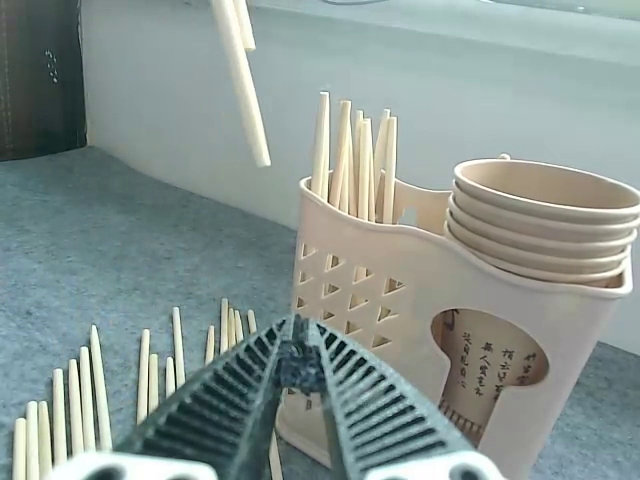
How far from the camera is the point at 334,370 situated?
0.103 meters

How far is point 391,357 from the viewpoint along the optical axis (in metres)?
0.216

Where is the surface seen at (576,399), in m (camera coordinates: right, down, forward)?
(0.191, 0.123, 0.350)

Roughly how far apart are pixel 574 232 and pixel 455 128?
30.1 centimetres

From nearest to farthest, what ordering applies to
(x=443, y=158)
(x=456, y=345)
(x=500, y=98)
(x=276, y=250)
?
1. (x=456, y=345)
2. (x=500, y=98)
3. (x=443, y=158)
4. (x=276, y=250)

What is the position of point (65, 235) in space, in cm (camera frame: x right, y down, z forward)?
(-26.7, -0.5, 45.8)

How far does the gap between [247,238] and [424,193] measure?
0.987 feet

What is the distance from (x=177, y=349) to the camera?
32.5cm

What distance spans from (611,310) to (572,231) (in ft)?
0.122

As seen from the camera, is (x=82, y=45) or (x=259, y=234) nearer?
(x=259, y=234)

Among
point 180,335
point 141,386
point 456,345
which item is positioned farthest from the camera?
point 180,335

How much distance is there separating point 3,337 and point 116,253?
14.1 centimetres

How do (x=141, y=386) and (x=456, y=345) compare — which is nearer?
(x=456, y=345)

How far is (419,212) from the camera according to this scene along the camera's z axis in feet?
0.845

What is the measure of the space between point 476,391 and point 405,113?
32.2cm

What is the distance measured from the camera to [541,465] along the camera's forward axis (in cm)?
28.6

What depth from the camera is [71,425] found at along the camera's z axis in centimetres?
25.6

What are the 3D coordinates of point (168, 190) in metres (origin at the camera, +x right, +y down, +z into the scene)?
(-0.218, -0.068, 0.610)

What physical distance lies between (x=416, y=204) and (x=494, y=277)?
0.090 m

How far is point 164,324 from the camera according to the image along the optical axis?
354 millimetres

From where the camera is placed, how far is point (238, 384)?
3.81 inches

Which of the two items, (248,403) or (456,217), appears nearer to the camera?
(248,403)

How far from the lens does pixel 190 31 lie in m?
0.553
